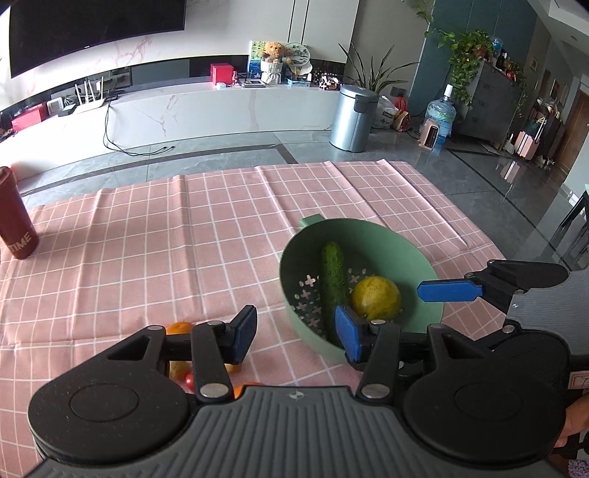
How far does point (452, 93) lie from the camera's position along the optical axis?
1922 mm

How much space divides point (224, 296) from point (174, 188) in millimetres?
269

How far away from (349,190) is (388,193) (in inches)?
3.70

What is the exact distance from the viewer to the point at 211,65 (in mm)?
1453

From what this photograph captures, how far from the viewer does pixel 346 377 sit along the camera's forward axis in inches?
11.15

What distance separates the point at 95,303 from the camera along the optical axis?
291 millimetres

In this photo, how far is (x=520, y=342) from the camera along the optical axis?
3.57 inches

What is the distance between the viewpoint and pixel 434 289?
0.673ft

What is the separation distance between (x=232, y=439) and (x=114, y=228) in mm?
460

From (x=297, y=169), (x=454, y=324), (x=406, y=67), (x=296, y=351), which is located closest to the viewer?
(x=296, y=351)

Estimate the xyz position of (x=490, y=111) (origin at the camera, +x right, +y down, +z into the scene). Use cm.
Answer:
(208.7, -144.6, 213.4)

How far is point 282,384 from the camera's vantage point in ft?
0.889

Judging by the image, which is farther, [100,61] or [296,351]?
[100,61]

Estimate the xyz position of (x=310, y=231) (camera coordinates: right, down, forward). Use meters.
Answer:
(0.017, -0.018, 0.337)

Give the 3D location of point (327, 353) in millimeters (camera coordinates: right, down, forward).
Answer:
(30, 104, 250)

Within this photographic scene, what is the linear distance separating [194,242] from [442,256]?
42.6 cm

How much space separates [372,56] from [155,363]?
2346mm

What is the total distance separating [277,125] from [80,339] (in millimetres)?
1687

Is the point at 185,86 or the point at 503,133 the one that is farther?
the point at 503,133

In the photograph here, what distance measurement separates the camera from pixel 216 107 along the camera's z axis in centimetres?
142.8

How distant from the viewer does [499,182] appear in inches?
74.82

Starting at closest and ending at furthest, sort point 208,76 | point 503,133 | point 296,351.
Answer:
point 296,351
point 208,76
point 503,133
